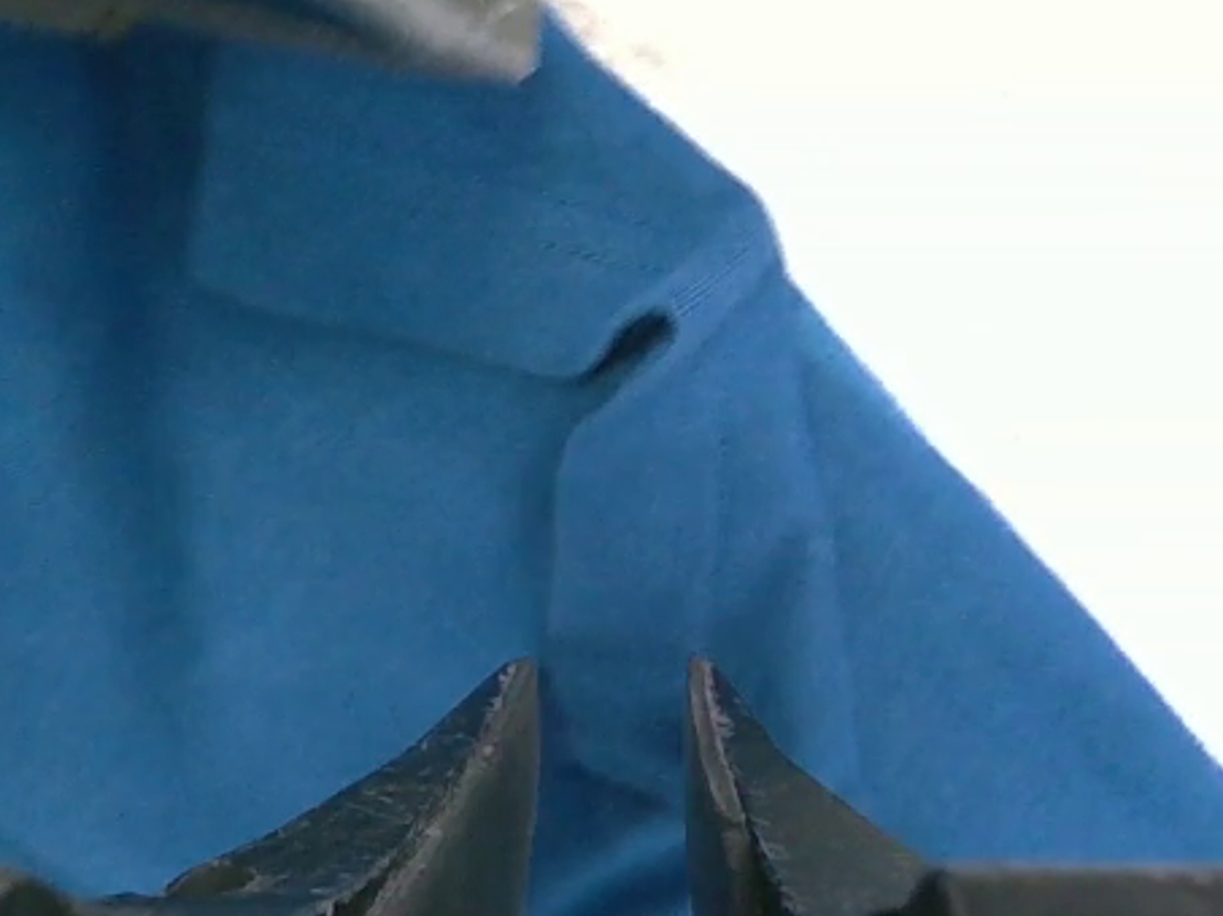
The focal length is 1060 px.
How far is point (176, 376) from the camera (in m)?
0.150
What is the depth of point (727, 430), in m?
0.159
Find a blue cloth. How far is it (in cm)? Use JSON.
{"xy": [230, 395], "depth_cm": 15.2}
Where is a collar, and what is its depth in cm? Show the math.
Pixel: (476, 220)
Endpoints: (203, 158), (768, 225)
Size in pixels = √((768 - 203)² + (225 - 158)²) = 569 px
Real size ≈ 8.0 cm
Distance = focal length · real size / size in pixels = 1060 · 8.0 / 569 = 14.9 cm
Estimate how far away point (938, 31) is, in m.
0.163
